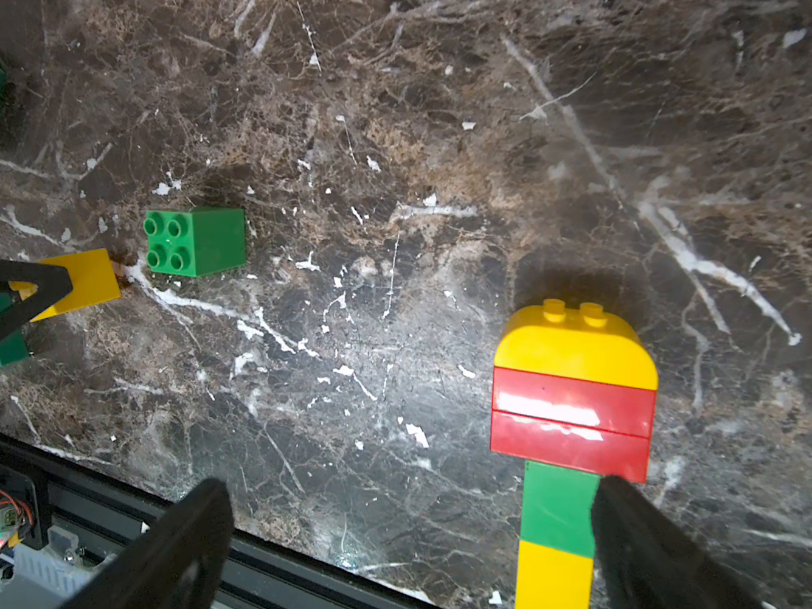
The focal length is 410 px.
In the gripper frame, how far must I translate up or down so I'm aligned with the yellow brick at pixel (x=554, y=576), in cm? No need to be exact. Write numbers in words.
Down: eleven centimetres.

Left or right: where is the yellow brick at pixel (x=554, y=576) relative to the jaws?
Right.

Horizontal and vertical move so the jaws point at the green brick at pixel (x=193, y=241), in cm? No need to be exact. Write numbers in words.
Left: twelve centimetres, up: zero centimetres.

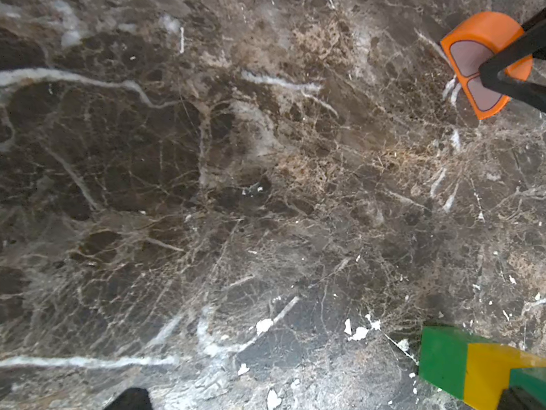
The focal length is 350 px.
Left or right: where is the small green brick at pixel (x=445, y=341) relative to the jaws?
Right.

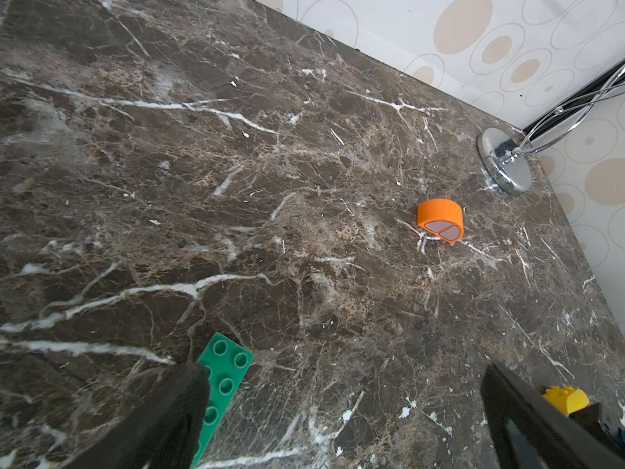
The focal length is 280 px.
Left or right: where is the green brick relative to the jaws?
Left.

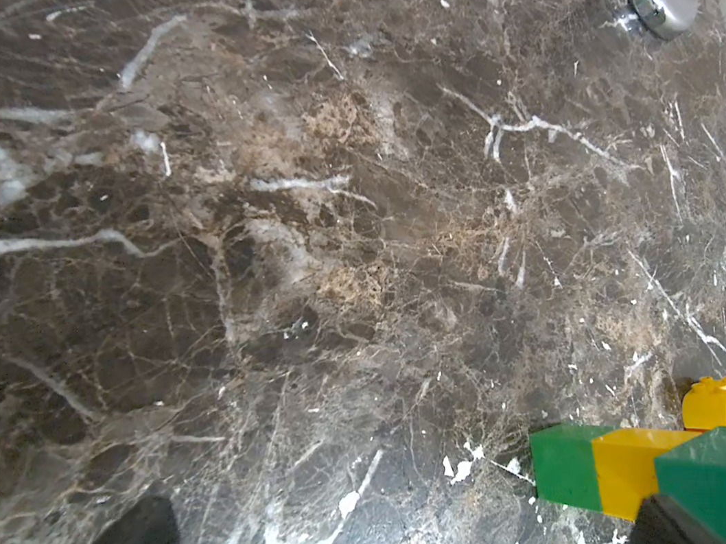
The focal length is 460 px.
Left or right: where is the yellow brick at pixel (x=717, y=403) relative to the jaws?
Right.

